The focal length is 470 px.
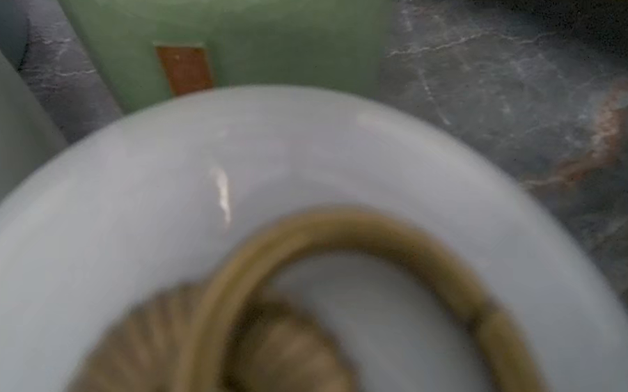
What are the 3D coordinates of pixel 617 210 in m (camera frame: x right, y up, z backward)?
(0.081, -0.002, -0.137)

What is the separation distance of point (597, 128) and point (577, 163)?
0.014 meters

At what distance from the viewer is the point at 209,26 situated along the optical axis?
0.073 m

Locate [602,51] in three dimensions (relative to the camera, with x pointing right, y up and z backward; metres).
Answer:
(0.094, 0.045, -0.157)

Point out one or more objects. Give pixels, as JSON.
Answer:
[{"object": "pale canister", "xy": [251, 208]}]

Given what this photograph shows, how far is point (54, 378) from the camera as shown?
0.050m

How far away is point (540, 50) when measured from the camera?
15.7 cm

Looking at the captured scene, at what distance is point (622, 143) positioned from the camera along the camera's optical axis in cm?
14.4

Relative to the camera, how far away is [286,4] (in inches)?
2.90

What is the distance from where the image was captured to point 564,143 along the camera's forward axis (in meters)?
0.144

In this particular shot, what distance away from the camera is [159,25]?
73 millimetres

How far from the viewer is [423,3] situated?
16.5 cm
